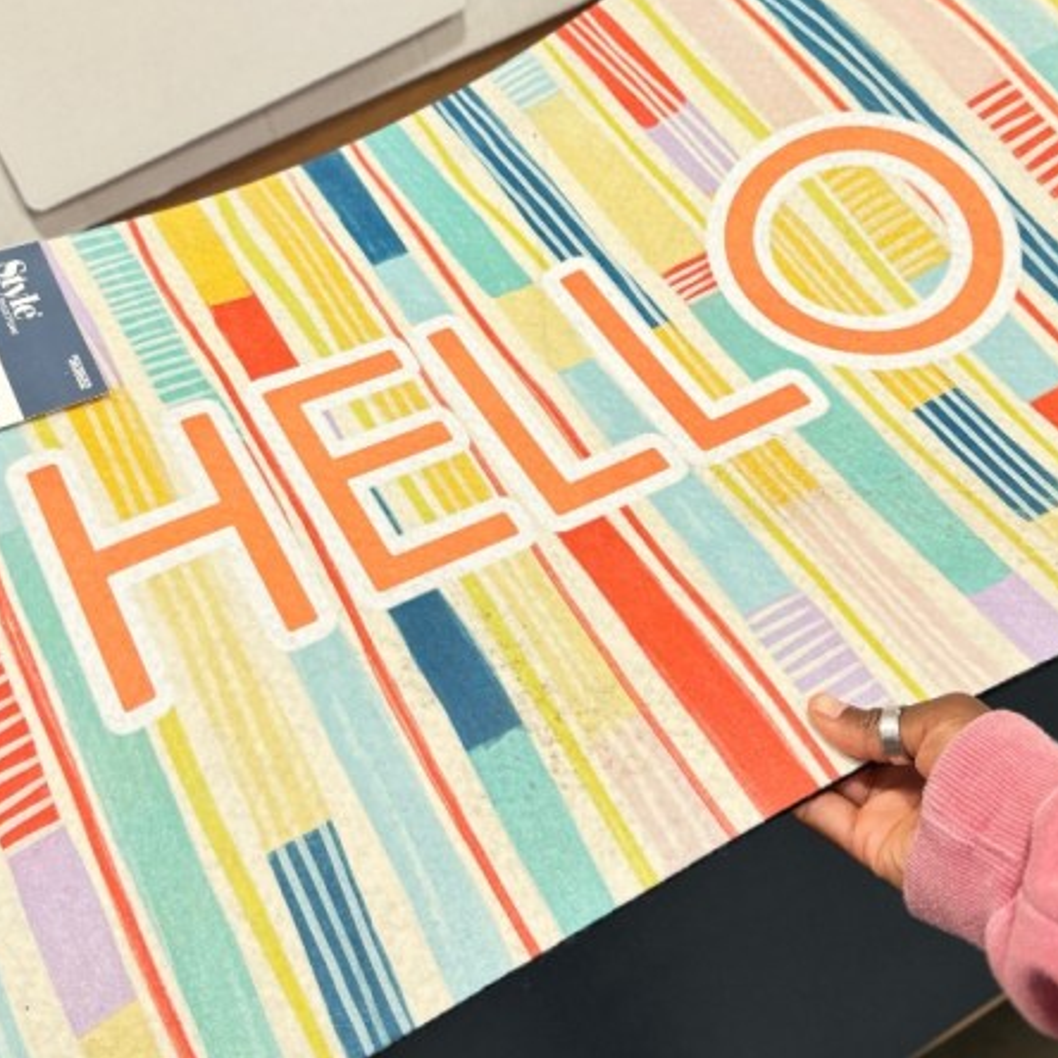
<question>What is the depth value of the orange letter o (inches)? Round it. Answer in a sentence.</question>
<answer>In camera coordinates, the orange letter o has a depth of 42in.</answer>
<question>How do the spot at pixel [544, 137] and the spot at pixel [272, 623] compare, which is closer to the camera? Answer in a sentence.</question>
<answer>Between the spot at pixel [544, 137] and the spot at pixel [272, 623], the one that comes first in depth is the spot at pixel [272, 623].</answer>
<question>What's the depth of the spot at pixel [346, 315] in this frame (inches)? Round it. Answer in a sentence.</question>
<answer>The photo places the spot at pixel [346, 315] at a depth of 44in.</answer>
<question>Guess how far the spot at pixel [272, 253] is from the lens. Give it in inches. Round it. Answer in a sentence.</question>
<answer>The spot at pixel [272, 253] lies at roughly 45in from the camera.</answer>
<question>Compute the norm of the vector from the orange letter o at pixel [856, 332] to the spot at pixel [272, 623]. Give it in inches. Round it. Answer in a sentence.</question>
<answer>A straight line from the orange letter o at pixel [856, 332] to the spot at pixel [272, 623] would be 13in long.</answer>
